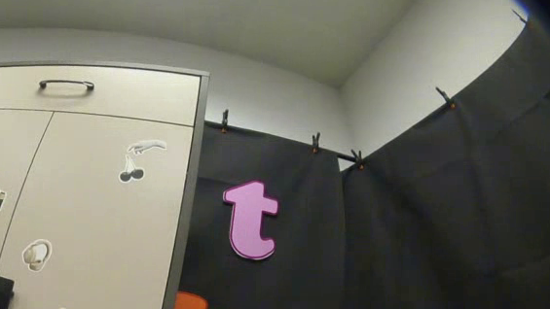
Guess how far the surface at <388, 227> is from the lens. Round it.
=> Relative to the camera, the surface at <388, 227> sits at a depth of 1.01 m.
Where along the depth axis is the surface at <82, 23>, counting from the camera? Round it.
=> The surface at <82, 23> appears at a camera distance of 2.11 m.
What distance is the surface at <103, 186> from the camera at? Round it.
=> The surface at <103, 186> has a depth from the camera of 0.42 m.
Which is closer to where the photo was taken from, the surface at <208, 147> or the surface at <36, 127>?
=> Weighing the surface at <208, 147> against the surface at <36, 127> for camera distance, the nearer is the surface at <36, 127>.
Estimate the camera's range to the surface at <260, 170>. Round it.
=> The depth of the surface at <260, 170> is 1.16 m.
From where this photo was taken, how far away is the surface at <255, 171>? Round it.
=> The surface at <255, 171> is at a depth of 1.15 m.
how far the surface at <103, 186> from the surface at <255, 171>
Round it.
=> Measured in 3D, the distance from the surface at <103, 186> to the surface at <255, 171> is 0.76 m.
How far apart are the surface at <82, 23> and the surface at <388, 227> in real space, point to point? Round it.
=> The vector from the surface at <82, 23> to the surface at <388, 227> has a length of 2.69 m.
